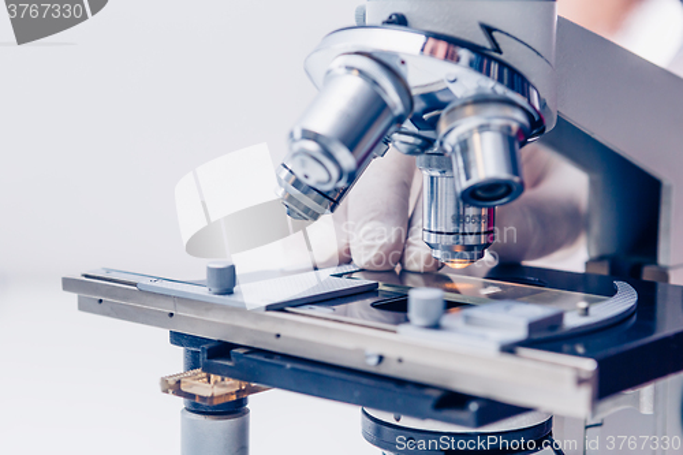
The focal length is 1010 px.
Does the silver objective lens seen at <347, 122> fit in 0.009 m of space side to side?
no
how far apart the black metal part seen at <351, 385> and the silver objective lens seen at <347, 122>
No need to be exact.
0.07 m
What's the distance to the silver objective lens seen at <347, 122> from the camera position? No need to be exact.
0.25 m
